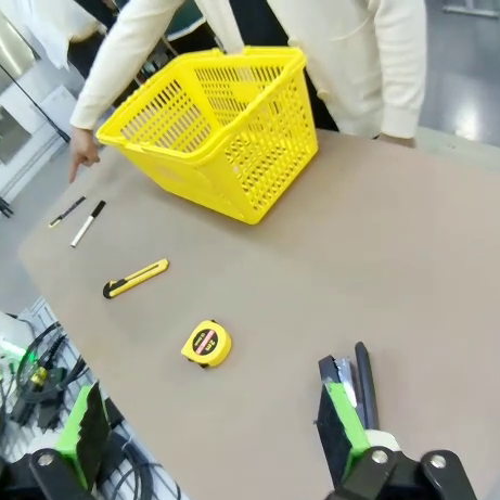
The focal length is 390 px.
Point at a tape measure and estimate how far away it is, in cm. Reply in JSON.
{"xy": [208, 346], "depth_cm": 51.5}
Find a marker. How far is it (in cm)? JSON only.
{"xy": [102, 203], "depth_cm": 93.0}
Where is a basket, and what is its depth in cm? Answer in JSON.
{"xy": [210, 146], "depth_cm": 46.7}
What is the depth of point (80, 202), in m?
1.01
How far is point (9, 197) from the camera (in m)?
4.16
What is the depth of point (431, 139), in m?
1.64
